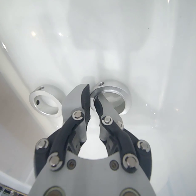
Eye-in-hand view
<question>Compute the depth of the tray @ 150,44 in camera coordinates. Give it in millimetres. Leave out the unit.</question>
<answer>89</answer>
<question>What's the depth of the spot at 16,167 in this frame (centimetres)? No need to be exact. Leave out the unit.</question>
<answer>12</answer>
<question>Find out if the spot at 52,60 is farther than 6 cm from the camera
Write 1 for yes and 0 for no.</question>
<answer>1</answer>
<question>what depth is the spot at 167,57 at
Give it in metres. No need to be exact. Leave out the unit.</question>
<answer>0.09</answer>
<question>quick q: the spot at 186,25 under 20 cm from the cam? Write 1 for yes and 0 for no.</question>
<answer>1</answer>
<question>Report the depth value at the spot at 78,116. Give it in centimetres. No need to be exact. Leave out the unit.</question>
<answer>9</answer>
